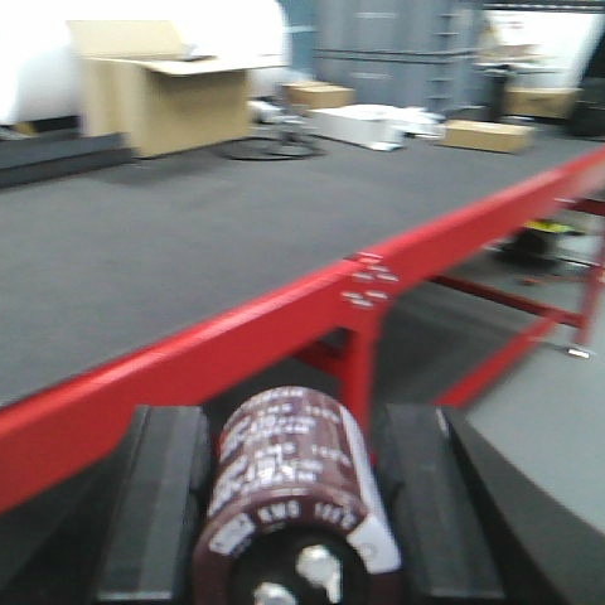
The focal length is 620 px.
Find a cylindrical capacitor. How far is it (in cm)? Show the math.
Pixel: (296, 528)
Edges: (212, 495), (378, 495)
Span in pixels = 378 - 212 = 166 px
Physical span ~ 2.4 cm
Depth = focal length * physical span / span in pixels = 620 * 2.4 / 166 = 9.0 cm
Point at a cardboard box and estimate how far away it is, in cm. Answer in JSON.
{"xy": [470, 135], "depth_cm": 183.7}
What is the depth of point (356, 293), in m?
1.010
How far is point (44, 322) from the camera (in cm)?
75.9
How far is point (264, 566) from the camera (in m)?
0.080
